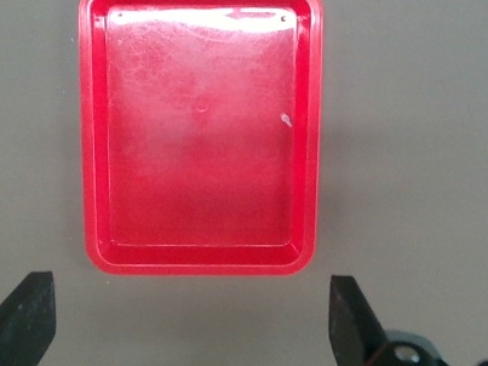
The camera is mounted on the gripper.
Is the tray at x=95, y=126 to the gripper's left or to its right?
left

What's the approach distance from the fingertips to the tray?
36.5 centimetres

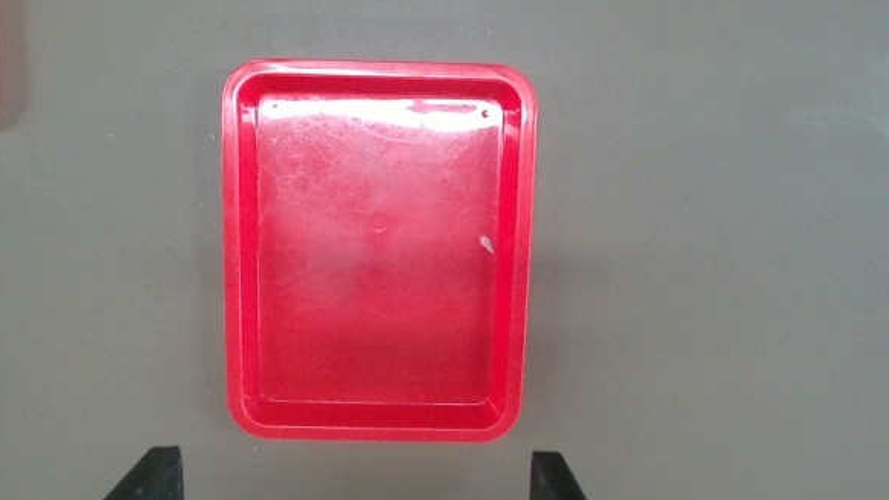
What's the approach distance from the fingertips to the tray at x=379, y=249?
38.4 centimetres

